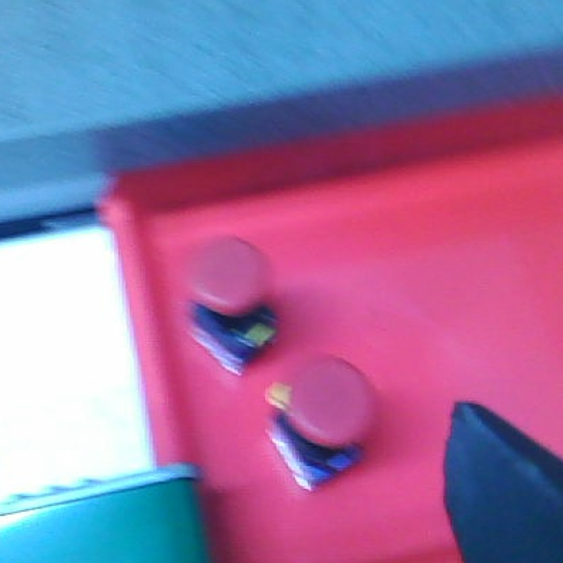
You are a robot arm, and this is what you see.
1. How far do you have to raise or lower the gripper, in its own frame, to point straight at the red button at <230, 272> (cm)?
down by 4.3 centimetres
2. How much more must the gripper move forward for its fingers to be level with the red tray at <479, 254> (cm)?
approximately 29.4 centimetres
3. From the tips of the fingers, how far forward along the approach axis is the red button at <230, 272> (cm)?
approximately 20.8 centimetres
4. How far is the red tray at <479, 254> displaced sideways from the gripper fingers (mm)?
right by 158 millimetres
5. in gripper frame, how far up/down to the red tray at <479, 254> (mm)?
down by 64 millimetres
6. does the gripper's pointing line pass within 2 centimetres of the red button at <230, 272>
nope
